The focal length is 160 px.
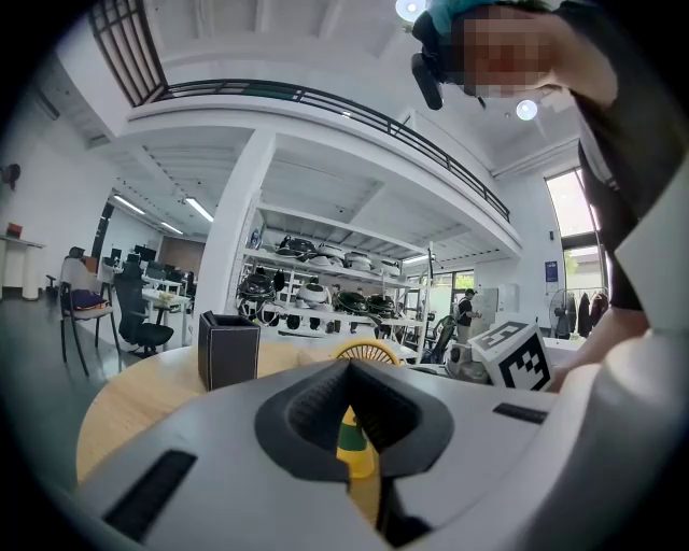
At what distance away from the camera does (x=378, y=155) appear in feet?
5.161

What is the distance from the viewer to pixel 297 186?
8.249 feet

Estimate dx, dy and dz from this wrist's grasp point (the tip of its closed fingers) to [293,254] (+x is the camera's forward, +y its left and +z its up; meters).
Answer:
(1.205, 0.456, 0.231)

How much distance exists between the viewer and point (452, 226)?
115.87 inches

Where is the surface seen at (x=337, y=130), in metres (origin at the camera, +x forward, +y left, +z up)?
(1.430, 0.104, 1.590)

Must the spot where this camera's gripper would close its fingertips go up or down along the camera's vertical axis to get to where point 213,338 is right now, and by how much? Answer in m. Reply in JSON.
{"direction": "down", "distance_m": 0.039}

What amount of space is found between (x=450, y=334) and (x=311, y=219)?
2.158 metres

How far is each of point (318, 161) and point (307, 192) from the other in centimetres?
79.5

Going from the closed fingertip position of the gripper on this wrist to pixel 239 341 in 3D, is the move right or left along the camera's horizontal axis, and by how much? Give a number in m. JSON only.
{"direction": "left", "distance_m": 0.179}

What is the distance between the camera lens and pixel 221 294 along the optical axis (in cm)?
104.3

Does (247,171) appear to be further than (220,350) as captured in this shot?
Yes

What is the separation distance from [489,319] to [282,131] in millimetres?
5140

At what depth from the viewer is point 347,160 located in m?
1.577

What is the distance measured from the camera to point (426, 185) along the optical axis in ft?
5.850

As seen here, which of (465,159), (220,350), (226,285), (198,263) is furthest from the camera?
(198,263)

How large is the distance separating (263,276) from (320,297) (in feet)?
1.883

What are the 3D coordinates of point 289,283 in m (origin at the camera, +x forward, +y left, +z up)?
(5.811, 2.142, -0.290)

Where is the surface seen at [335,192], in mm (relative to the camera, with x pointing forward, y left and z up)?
(2577, 198, 1423)

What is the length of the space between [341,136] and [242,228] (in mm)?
1408

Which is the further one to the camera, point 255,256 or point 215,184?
point 215,184

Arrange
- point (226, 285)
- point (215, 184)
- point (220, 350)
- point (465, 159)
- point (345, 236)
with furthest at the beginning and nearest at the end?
point (465, 159) → point (215, 184) → point (345, 236) → point (226, 285) → point (220, 350)

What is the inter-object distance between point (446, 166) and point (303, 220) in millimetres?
2756

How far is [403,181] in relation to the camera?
5.753ft

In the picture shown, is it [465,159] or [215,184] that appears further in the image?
[465,159]

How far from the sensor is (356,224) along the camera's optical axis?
3513 millimetres

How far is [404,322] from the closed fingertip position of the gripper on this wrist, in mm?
1751

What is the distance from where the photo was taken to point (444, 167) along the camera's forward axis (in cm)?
224.9
